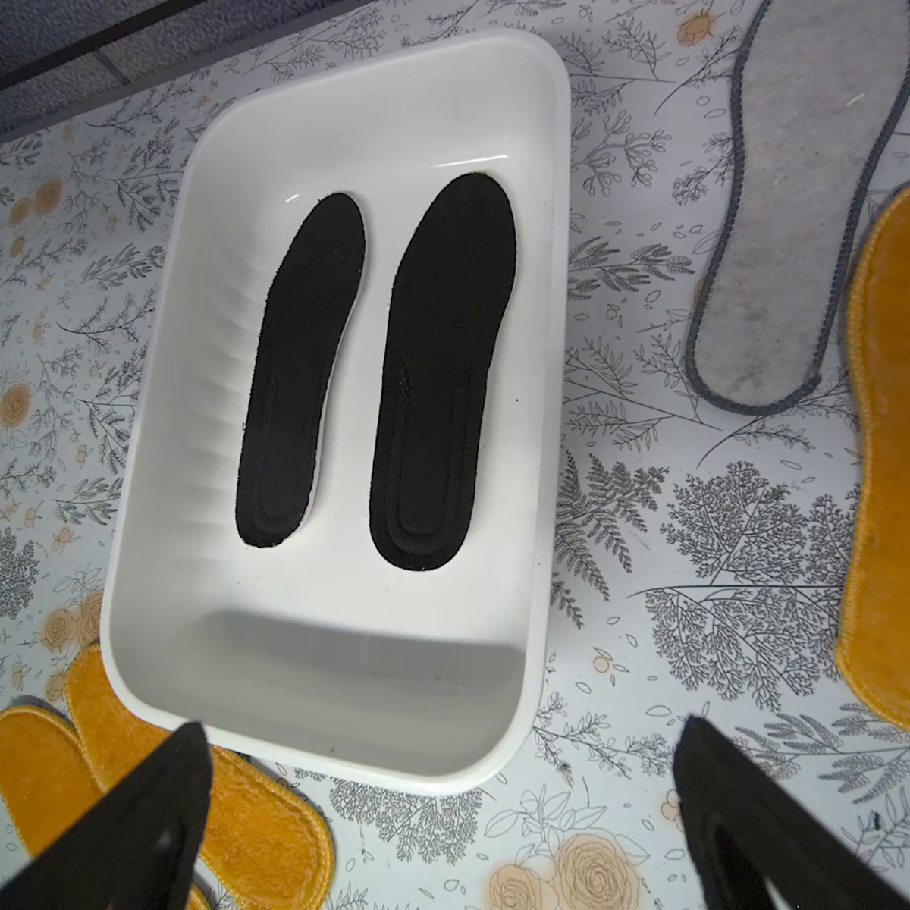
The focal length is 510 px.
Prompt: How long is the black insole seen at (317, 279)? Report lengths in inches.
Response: 9.2 inches

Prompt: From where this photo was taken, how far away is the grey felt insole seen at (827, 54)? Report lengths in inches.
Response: 10.9 inches

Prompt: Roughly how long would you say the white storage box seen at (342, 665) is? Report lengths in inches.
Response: 13.9 inches

